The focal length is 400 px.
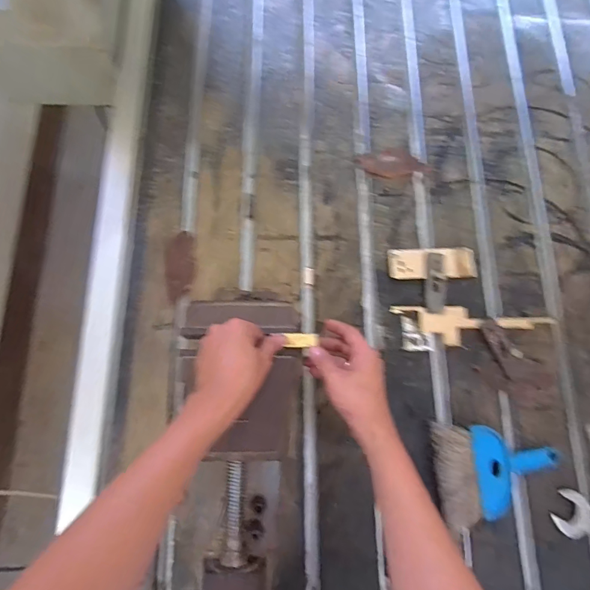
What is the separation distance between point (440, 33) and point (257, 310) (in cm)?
68.5

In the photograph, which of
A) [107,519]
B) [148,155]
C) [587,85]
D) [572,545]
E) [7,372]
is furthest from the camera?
[7,372]

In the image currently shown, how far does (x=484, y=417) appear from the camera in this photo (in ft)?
1.984

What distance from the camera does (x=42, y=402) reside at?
132.5 centimetres

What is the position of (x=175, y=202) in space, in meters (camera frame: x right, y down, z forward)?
(-0.194, -0.150, 0.655)

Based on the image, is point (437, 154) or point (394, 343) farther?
point (437, 154)

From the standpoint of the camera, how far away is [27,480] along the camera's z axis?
1253 mm

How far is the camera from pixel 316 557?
55.4cm

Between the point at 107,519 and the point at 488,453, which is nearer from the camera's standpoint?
the point at 107,519

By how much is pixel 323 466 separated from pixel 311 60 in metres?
0.720

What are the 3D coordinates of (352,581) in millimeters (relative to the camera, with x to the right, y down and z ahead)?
(77, 384, 540)

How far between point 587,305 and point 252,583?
628mm

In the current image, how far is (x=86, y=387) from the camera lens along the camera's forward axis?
601 mm

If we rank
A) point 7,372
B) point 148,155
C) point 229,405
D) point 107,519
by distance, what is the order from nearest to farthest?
point 107,519
point 229,405
point 148,155
point 7,372

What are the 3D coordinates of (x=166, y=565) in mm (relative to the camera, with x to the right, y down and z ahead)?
(-174, 366, 546)

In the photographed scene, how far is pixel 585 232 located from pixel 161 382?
734mm

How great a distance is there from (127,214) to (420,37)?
652 mm

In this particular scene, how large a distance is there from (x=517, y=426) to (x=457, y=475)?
0.138 m

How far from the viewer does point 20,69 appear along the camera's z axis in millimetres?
781

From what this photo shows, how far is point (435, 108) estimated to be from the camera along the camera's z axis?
742 mm

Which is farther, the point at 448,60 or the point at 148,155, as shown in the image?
the point at 448,60

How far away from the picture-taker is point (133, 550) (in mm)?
319

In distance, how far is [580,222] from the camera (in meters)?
0.685
